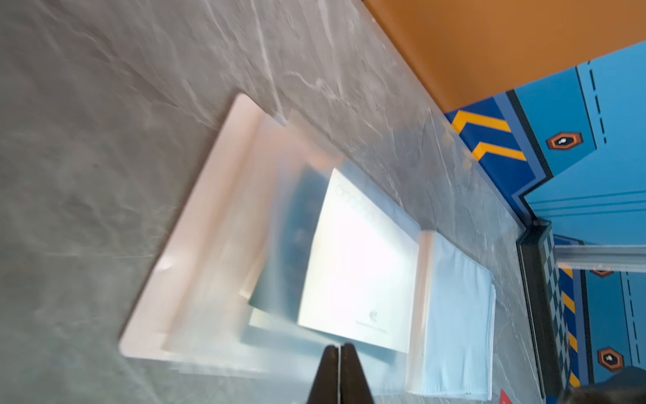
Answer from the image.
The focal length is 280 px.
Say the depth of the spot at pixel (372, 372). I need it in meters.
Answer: 0.211 meters
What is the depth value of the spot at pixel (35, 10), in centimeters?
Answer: 12.9 centimeters
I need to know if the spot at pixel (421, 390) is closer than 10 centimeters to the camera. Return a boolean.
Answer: false
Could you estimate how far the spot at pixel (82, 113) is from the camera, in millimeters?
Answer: 135 millimeters
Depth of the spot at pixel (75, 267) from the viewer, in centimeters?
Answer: 12.8 centimeters
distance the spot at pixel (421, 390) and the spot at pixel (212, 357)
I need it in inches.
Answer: 7.4 inches
